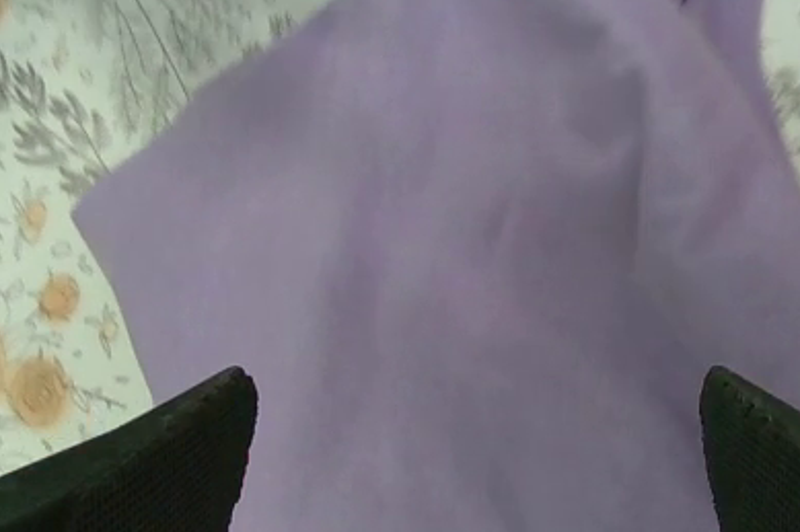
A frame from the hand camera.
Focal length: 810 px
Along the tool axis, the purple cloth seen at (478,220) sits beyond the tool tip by 0.103 m.
